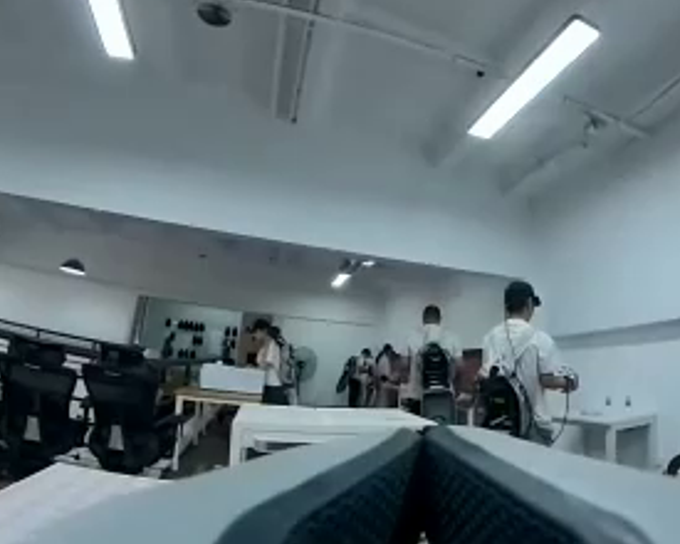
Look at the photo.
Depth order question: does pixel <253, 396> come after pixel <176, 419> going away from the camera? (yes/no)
Yes

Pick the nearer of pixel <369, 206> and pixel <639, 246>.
Pixel <639, 246>

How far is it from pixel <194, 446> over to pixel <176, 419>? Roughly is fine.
1.6 m

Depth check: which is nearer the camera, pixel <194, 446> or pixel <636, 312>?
Pixel <636, 312>

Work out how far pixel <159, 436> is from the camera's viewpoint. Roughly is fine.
2.4 m

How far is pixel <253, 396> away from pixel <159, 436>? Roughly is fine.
1.3 m

